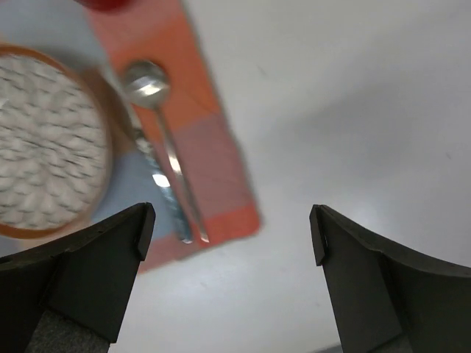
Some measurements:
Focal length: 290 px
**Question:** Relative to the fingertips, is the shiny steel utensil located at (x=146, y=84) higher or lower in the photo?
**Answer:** higher

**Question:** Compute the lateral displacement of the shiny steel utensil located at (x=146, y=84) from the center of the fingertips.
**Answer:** left 95 mm

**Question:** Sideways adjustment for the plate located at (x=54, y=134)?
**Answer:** left 209 mm

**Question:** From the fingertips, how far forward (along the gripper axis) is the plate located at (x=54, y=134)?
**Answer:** ~162 mm

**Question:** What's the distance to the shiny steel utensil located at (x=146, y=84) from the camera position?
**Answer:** ~300 mm

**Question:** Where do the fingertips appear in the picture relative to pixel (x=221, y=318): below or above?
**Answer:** above

